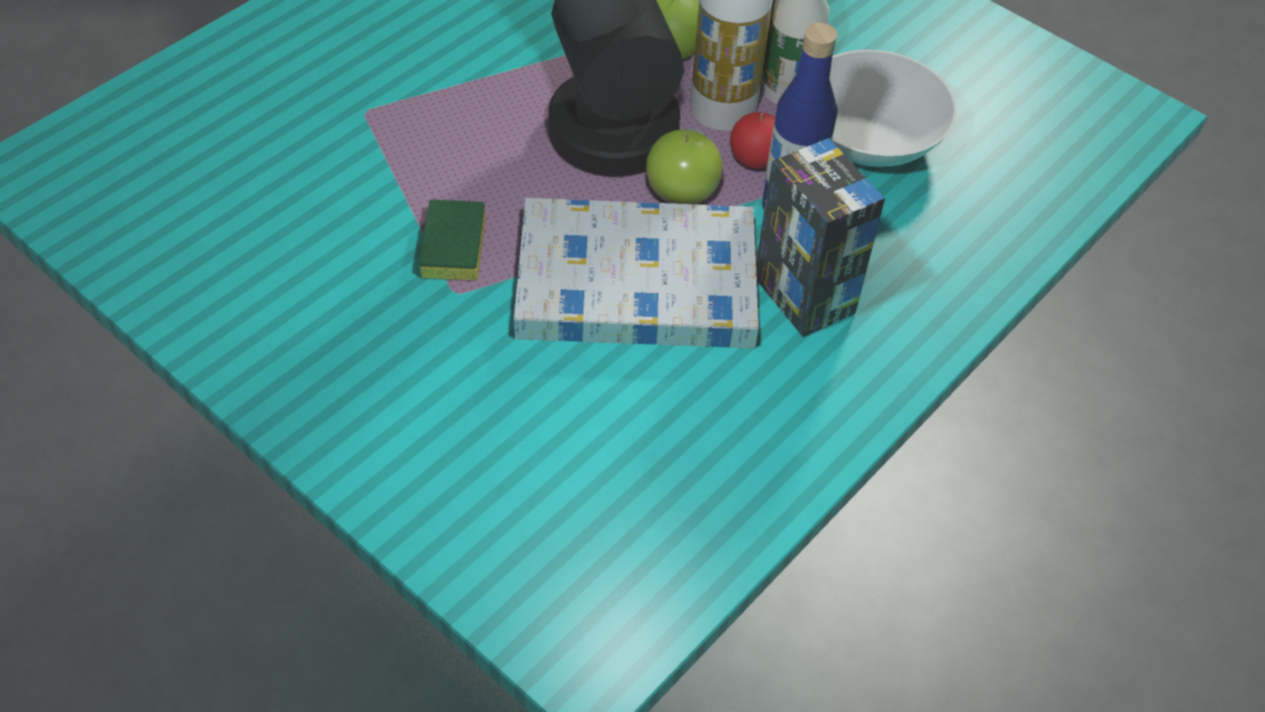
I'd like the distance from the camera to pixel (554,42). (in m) 1.62
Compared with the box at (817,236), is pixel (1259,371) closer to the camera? No
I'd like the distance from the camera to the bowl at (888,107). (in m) 1.57
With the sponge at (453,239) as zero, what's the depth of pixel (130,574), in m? 0.75
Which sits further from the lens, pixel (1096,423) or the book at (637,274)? pixel (1096,423)
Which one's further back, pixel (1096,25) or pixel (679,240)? pixel (1096,25)
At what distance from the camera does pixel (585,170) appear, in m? 1.49
